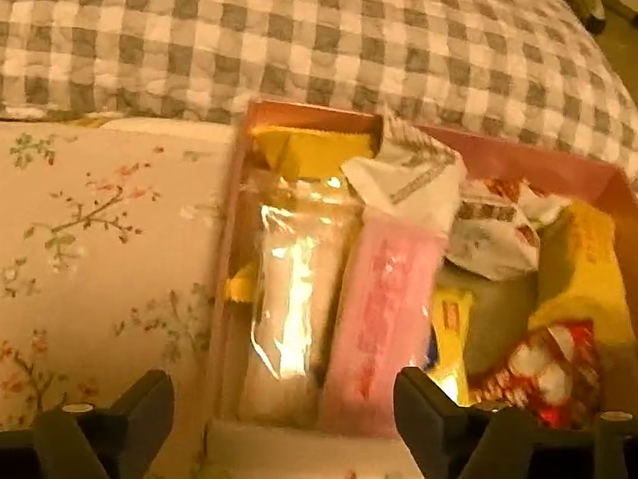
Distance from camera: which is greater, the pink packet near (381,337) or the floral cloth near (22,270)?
The floral cloth
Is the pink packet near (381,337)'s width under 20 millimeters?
No
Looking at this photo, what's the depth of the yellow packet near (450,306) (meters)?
0.258 meters
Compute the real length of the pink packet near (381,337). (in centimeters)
9.0 centimeters
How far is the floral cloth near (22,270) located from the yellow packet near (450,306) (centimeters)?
21.1 centimeters
